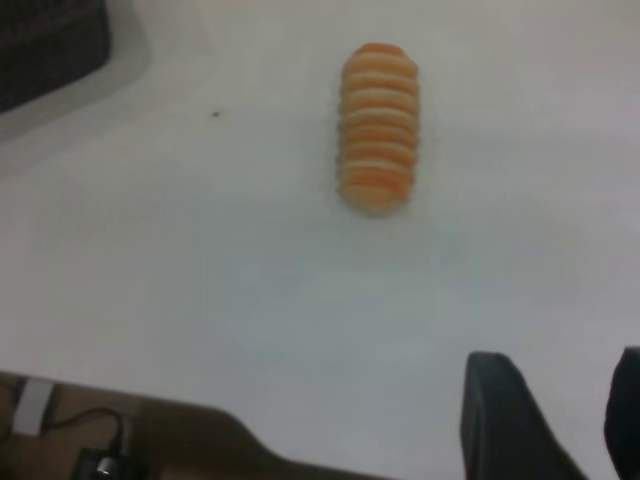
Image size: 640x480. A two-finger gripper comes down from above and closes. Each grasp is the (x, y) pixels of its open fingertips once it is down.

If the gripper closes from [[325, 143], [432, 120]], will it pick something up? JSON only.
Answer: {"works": true}

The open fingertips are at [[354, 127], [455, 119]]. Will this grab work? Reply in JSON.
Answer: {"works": false, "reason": "finger_hits_object"}

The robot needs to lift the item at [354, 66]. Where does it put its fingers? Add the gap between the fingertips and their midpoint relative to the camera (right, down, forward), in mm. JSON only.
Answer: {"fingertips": [[326, 132], [432, 131]], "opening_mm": 85, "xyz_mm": [51, -90, 487]}

